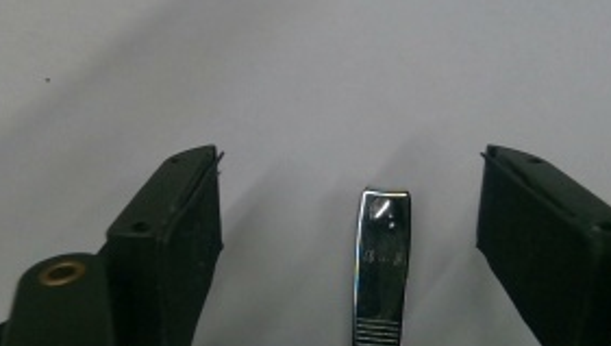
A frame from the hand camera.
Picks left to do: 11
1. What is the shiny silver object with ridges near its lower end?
A nail clipper
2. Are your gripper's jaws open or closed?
Open
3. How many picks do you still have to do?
11 picks
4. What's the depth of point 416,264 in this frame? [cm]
11.3 centimetres
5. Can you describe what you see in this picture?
A shiny metal nail clipper lies on a plain pale grey surface between the two black jaws of my gripper.
